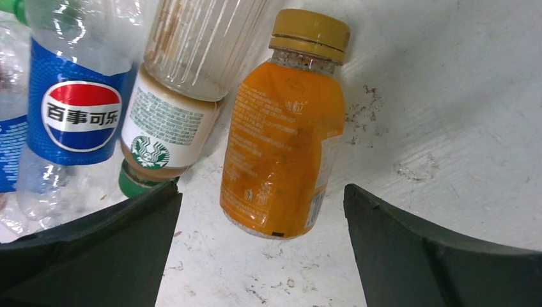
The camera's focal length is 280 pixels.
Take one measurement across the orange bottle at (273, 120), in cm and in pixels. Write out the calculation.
Real size ~ 6.2 cm
Endpoints: (232, 113), (341, 134)
Size in pixels = sqrt((341 - 232)**2 + (134 - 113)**2) = 111 px
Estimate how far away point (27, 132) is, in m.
0.186
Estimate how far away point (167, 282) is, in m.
0.288
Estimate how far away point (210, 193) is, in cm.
22.8
